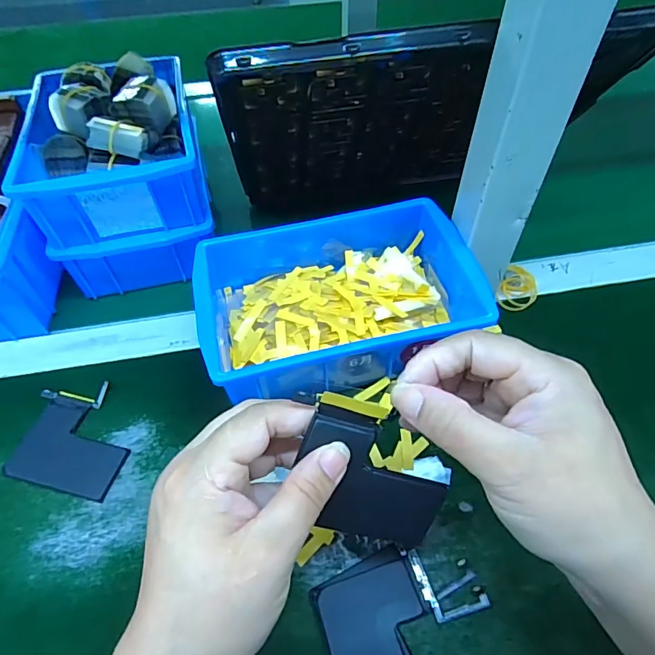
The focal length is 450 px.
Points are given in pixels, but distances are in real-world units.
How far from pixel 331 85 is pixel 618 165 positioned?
1.928 meters

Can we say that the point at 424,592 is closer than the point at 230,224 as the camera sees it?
Yes

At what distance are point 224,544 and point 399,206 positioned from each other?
0.973ft

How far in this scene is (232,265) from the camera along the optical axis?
1.262 feet

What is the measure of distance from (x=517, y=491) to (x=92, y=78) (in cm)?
46.0

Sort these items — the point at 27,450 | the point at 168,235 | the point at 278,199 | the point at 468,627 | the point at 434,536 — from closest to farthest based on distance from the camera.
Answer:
1. the point at 468,627
2. the point at 434,536
3. the point at 27,450
4. the point at 168,235
5. the point at 278,199

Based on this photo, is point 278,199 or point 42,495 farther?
point 278,199

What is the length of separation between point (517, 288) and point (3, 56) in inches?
35.33

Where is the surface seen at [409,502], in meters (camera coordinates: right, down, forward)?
(0.040, 0.085, 0.220)

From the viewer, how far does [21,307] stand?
360mm

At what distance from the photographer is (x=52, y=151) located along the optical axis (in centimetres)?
36.7

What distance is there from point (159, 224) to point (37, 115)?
14.8 centimetres

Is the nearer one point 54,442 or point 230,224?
point 54,442

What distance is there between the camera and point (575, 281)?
1.346ft

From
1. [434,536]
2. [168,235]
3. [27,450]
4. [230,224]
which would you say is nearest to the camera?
[434,536]

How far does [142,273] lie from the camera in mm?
407

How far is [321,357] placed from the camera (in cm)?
29.6

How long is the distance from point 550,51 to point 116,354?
0.360 meters

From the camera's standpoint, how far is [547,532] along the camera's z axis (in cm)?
16.5

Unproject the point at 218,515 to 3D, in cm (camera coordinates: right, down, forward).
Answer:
(-4.1, 7.0, 16.9)

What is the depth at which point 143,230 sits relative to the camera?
37.0 cm

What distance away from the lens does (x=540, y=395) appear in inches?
6.96

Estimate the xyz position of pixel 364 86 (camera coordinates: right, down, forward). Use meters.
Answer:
(0.025, -0.161, 0.304)
